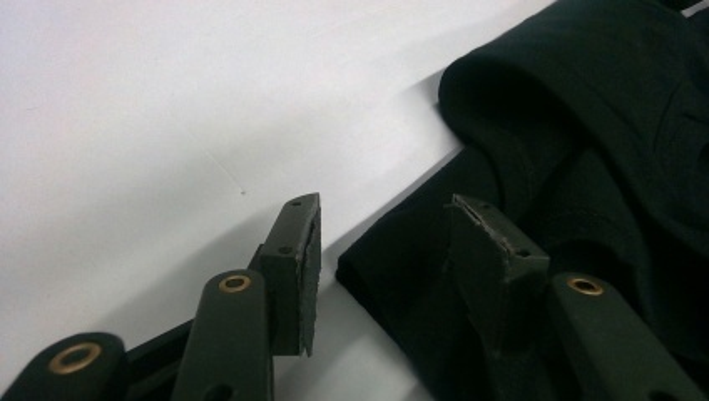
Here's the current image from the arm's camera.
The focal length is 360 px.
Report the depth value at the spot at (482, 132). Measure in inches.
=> 6.1in
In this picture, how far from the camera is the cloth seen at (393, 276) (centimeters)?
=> 11.6cm
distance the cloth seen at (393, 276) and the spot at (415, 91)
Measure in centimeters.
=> 9.9cm
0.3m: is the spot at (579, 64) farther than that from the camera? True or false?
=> false
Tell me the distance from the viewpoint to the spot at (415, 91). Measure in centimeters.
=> 17.6cm
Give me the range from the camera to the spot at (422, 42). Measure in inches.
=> 7.7in
